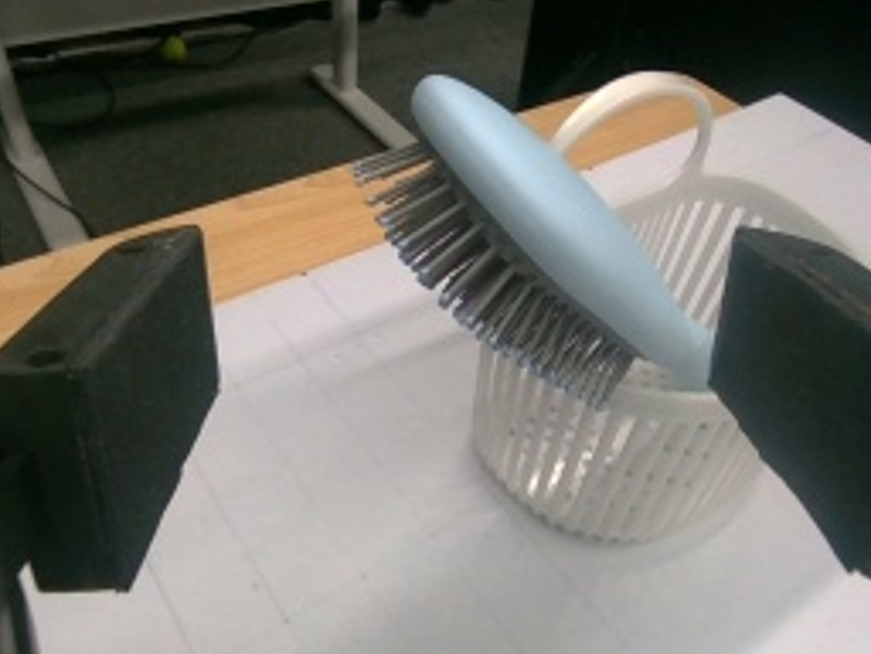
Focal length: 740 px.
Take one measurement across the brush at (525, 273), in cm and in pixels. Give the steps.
Actual span ≈ 4.3 cm
Opposite edges: (470, 329), (600, 199)
Span in the image = √((600 − 470)² + (329 − 199)²) = 184 px
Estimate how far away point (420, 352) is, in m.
0.339
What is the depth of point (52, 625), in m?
0.238
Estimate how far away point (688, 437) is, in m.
0.221
